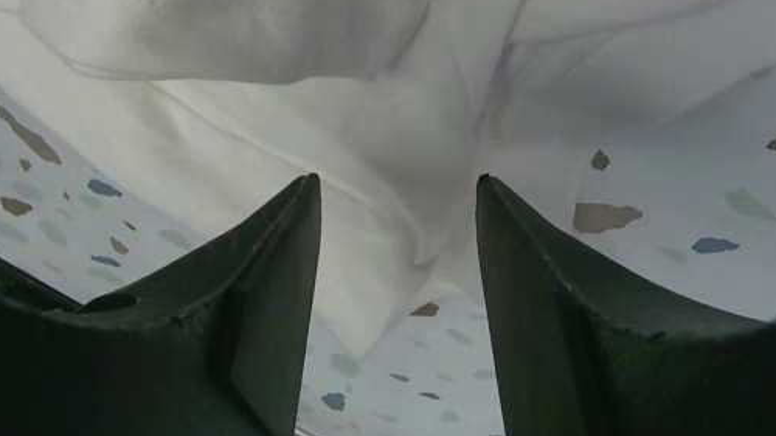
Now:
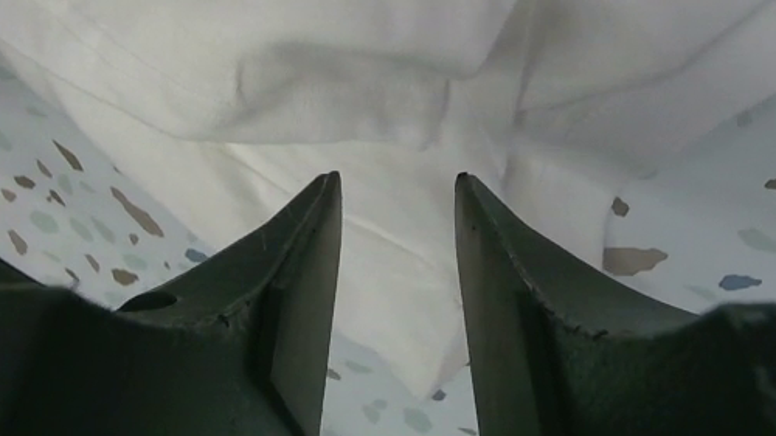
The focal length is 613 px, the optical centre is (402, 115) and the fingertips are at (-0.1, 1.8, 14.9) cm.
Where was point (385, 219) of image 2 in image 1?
[331, 162]
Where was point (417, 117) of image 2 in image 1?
[391, 35]
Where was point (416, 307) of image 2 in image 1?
[361, 260]
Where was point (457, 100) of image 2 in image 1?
[436, 22]
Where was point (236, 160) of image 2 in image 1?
[153, 86]
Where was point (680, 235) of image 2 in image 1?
[661, 193]
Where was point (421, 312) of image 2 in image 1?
[366, 266]
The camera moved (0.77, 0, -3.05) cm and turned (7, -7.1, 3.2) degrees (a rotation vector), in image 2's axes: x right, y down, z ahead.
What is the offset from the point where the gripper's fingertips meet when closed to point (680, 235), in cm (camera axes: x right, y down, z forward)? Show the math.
In image 1: (661, 193)
Lens distortion: small
Corrected for the turn = (661, 193) rotated by (-7, 7.1, -3.2) degrees = (770, 260)
Parallax in x = 770 - 680 = 90 px
Pixels from centre = 770 - 402 = 368 px
Depth = (focal length * move right - pixels from centre * move ahead) / parallax = (613 * 0.77 - 368 * (-3.05)) / 90 = (472.01 - (-1122.4)) / 90 = 1594.41 / 90 = 17.7 cm
Right of the camera = (x - centre x) * depth / focal length = (680 - 402) * 17.7 / 613 = 8.0 cm
Down from the camera = (y - centre y) * depth / focal length = (235 - 115) * 17.7 / 613 = 3.5 cm
Offset = (right, down, depth) - fingertips = (8.0, 3.5, 17.7) - (-0.1, 1.8, 14.9) = (8.1, 1.7, 2.8) cm
Would the fingertips close on that exact spot? no
